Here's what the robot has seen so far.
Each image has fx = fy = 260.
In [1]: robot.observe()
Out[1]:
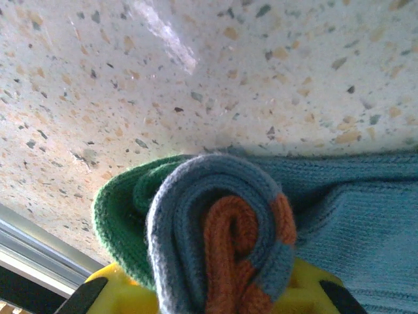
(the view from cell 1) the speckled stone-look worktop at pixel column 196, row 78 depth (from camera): 0.06 m
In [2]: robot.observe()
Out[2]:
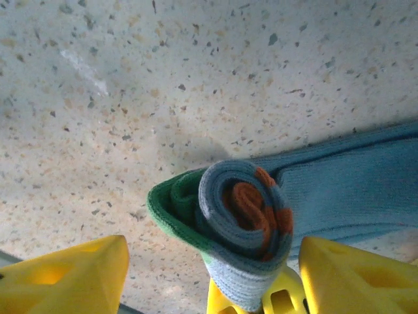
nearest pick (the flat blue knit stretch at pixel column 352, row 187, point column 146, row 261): The flat blue knit stretch at pixel column 352, row 187
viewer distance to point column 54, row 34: 0.09 m
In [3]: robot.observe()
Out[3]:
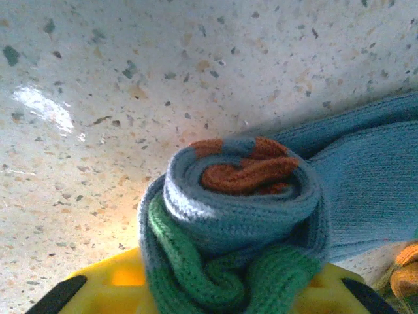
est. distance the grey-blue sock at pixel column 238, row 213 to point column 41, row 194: 0.07 m
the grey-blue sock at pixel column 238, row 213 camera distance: 0.06 m
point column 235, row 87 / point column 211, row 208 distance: 0.04 m
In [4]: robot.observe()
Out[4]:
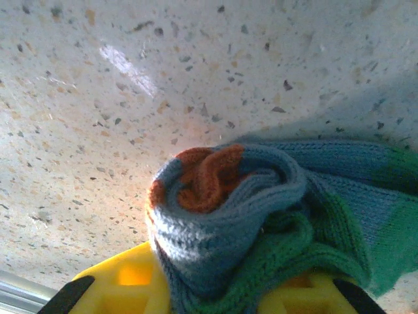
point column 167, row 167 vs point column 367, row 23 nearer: Point column 367, row 23
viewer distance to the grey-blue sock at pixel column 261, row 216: 0.06 m
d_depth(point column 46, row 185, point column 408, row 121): 0.03 m
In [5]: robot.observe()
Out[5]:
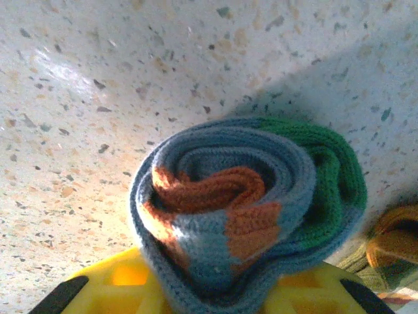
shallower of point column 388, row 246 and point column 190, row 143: Point column 190, row 143
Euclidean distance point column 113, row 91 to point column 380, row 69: 0.08 m
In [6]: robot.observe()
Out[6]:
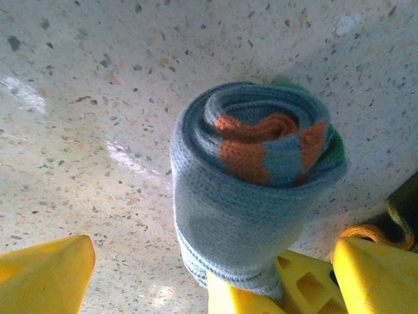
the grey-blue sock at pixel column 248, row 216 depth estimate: 0.07 m
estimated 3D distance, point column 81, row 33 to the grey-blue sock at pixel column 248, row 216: 0.08 m
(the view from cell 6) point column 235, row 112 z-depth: 0.08 m
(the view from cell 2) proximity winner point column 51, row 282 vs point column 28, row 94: Point column 51, row 282
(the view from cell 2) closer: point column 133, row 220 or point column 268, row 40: Point column 268, row 40
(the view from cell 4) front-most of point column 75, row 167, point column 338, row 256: Point column 338, row 256
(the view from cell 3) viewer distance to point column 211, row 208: 0.06 m
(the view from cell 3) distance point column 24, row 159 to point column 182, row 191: 0.05 m
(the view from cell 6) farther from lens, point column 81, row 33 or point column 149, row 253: Point column 149, row 253
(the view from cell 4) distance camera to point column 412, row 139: 0.08 m
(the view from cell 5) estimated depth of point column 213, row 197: 0.07 m
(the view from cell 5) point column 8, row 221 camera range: 0.10 m
